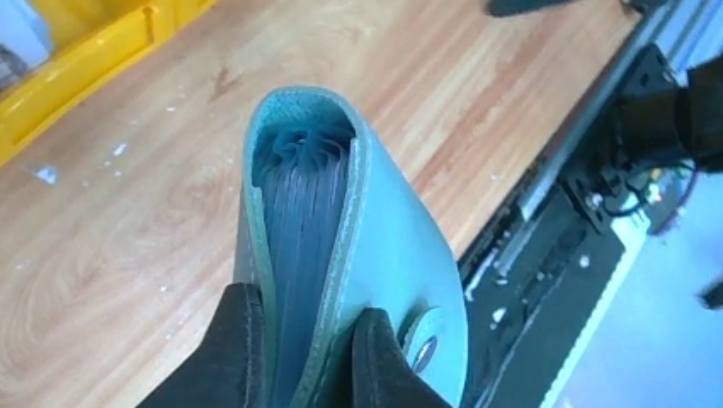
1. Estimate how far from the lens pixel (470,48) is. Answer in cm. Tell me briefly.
The estimated depth of pixel (470,48) from the camera is 56.2 centimetres.
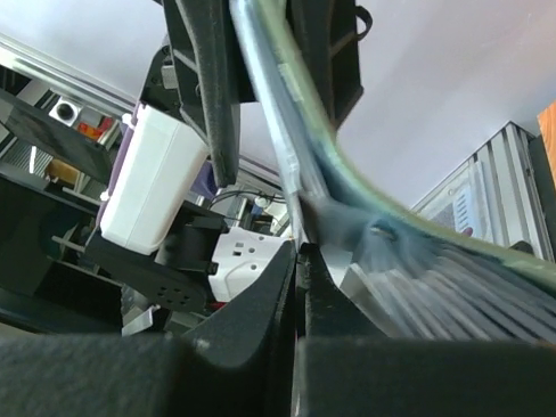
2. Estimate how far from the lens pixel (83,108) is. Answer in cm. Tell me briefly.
The estimated depth of pixel (83,108) from the camera is 77.1 centimetres.
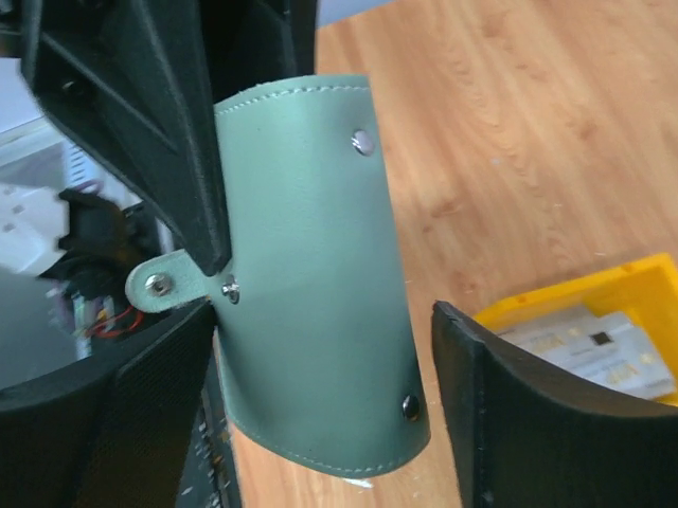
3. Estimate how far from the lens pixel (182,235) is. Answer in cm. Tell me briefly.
The estimated depth of pixel (182,235) from the camera is 13.6 centimetres.
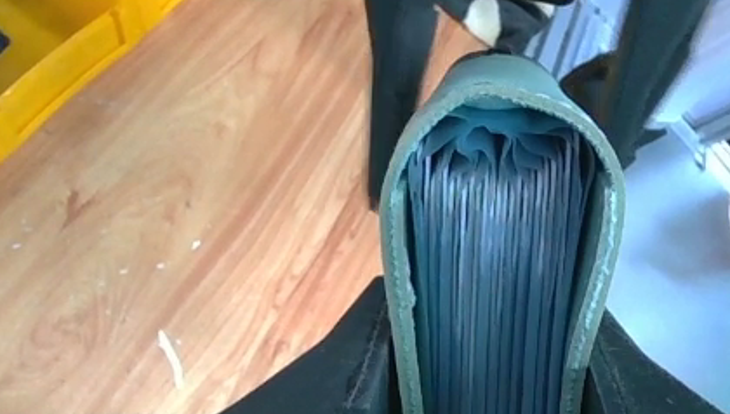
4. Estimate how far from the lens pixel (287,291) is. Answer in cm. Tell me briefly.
The estimated depth of pixel (287,291) from the camera is 50.9 centimetres.
